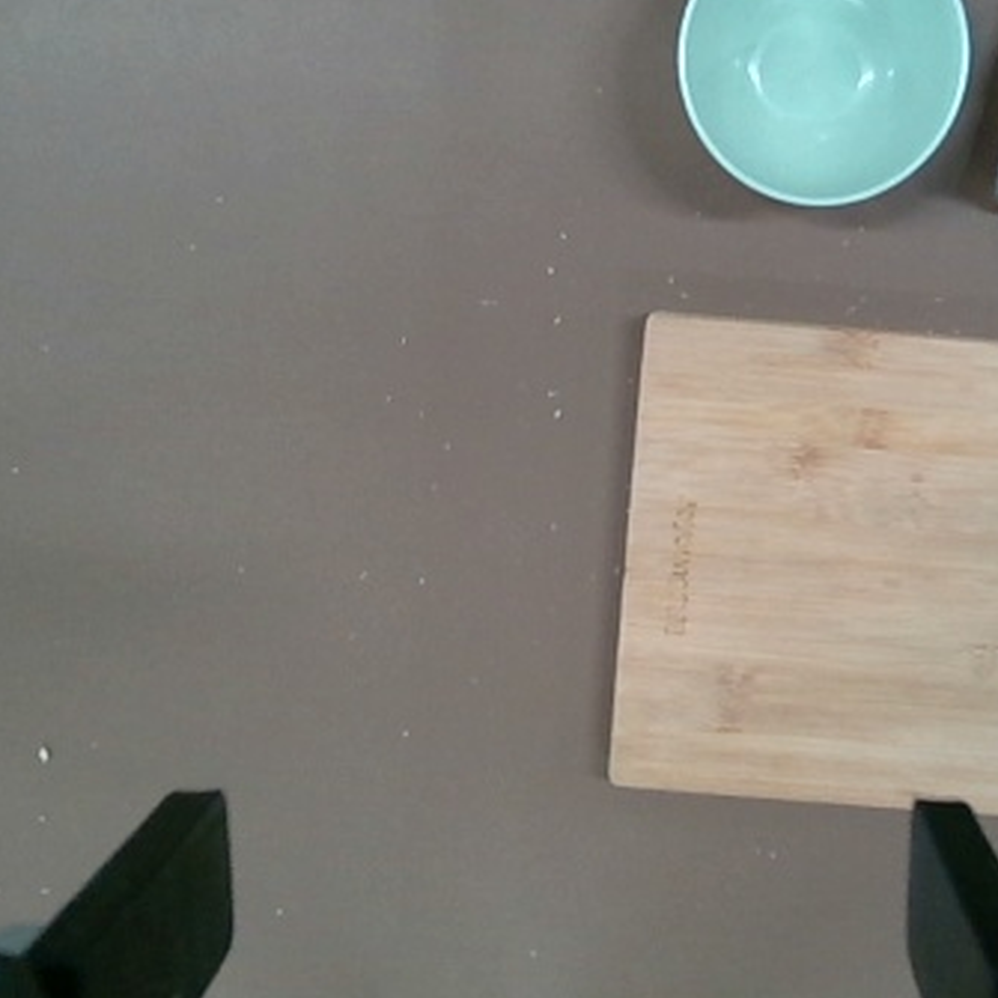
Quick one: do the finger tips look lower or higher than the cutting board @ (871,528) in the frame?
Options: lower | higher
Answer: lower
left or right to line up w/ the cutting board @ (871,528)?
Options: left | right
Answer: right
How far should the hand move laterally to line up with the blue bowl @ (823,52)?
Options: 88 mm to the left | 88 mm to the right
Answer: 88 mm to the right
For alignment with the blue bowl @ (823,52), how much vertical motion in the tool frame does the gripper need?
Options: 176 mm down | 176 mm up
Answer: 176 mm up
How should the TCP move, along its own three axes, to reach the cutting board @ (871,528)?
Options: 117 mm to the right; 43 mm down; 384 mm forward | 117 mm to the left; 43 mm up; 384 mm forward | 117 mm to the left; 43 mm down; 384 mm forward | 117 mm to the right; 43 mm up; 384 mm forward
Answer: 117 mm to the right; 43 mm down; 384 mm forward
